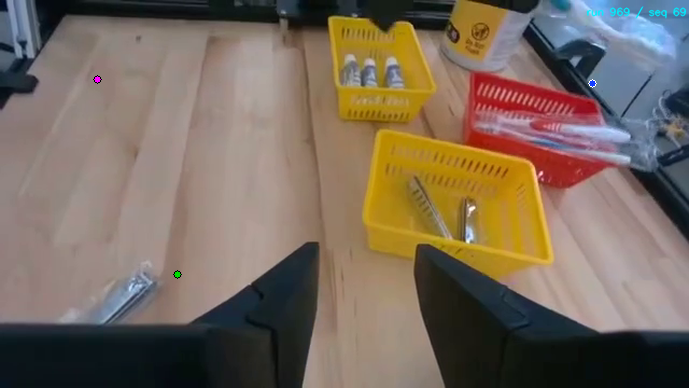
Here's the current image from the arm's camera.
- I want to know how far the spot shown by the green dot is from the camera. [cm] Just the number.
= 28.7
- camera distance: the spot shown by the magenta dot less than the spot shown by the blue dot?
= Yes
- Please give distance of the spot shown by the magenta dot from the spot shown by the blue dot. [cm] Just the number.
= 72.5
